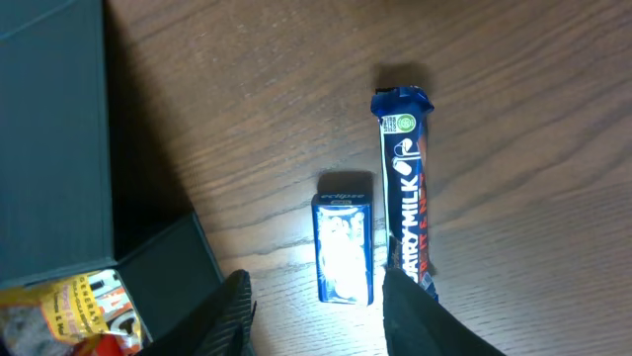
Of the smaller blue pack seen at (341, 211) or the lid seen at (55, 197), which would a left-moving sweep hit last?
The lid.
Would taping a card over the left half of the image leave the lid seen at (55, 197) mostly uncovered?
No.
